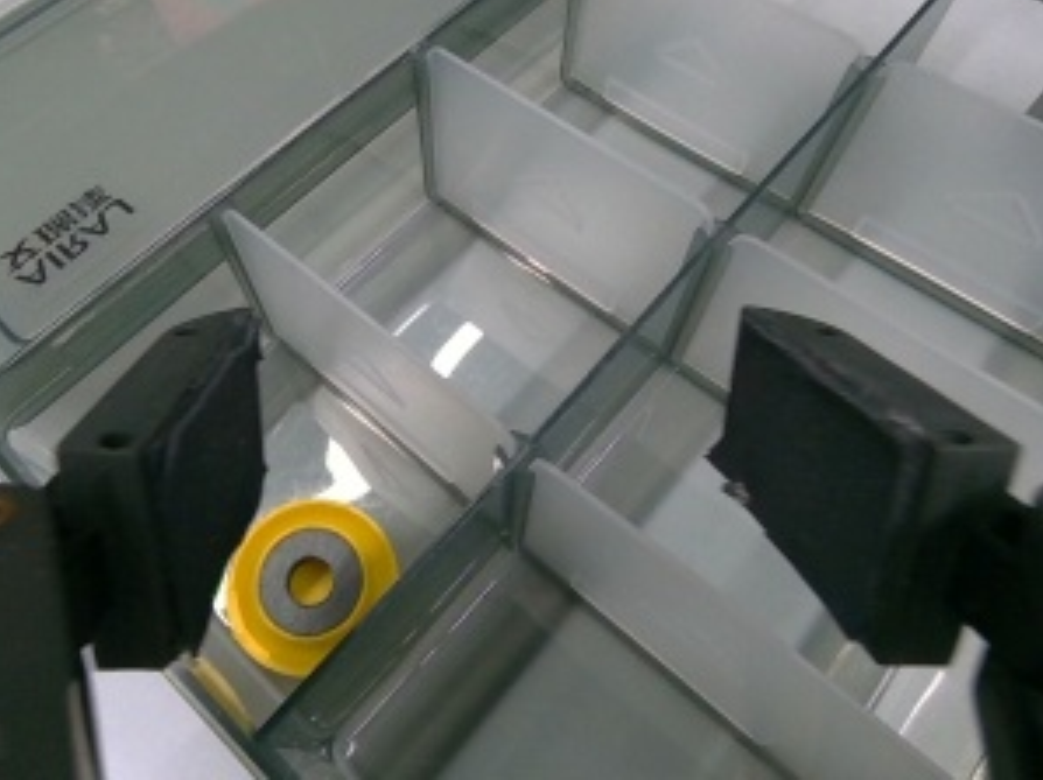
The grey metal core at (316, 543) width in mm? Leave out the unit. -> 17
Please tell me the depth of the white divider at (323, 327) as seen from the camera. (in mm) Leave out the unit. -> 127
